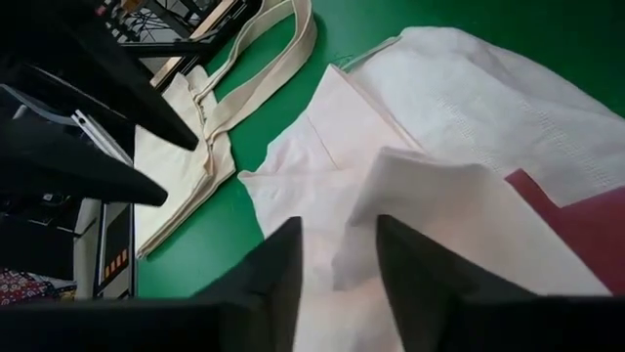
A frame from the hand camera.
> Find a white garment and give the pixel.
column 459, row 197
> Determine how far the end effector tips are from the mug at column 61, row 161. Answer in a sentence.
I don't see the mug anywhere in the frame.
